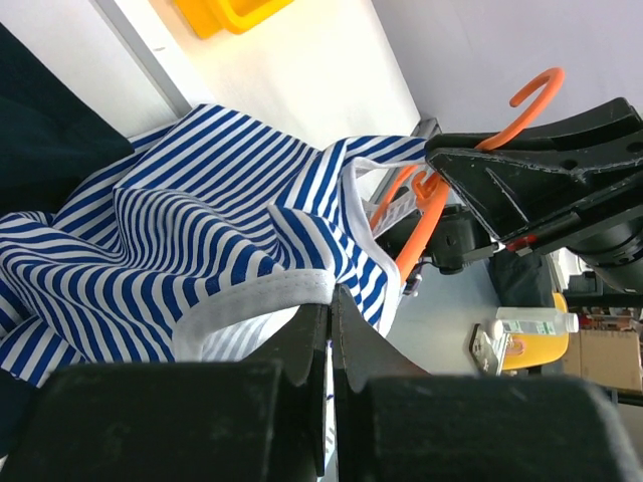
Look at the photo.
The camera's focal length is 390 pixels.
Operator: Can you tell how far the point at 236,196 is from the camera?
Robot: 32 cm
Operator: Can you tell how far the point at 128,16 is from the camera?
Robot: 31 cm
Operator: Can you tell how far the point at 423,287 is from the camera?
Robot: 69 cm
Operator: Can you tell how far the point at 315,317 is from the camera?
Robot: 11 cm
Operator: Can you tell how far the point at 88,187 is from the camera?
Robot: 27 cm
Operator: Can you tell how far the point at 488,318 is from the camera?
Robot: 91 cm
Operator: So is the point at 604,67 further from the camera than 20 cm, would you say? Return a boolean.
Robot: True
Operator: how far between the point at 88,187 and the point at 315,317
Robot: 24 cm
